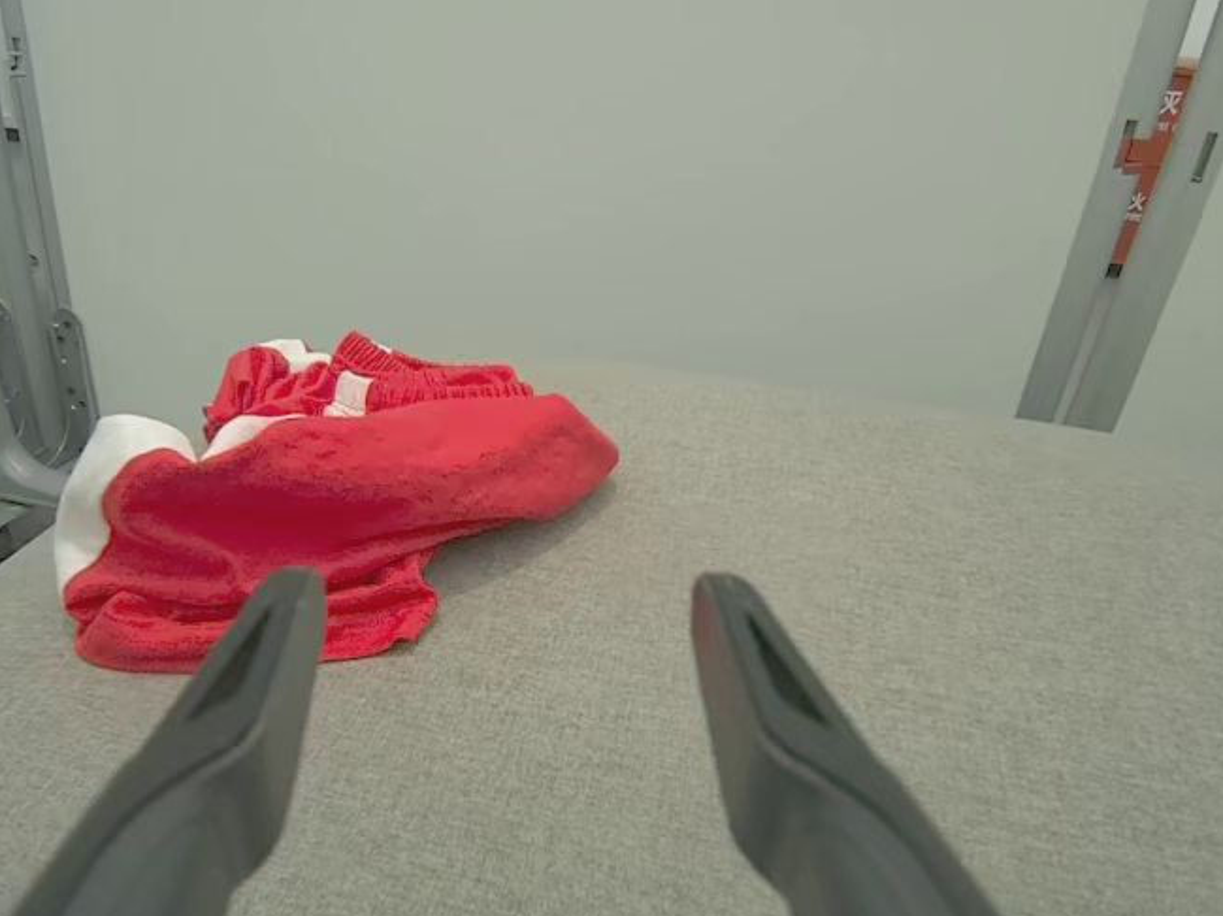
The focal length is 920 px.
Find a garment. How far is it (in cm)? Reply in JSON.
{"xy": [381, 451], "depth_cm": 30.0}
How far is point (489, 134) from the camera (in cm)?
82.6
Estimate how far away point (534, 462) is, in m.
0.336
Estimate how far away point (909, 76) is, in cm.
70.7
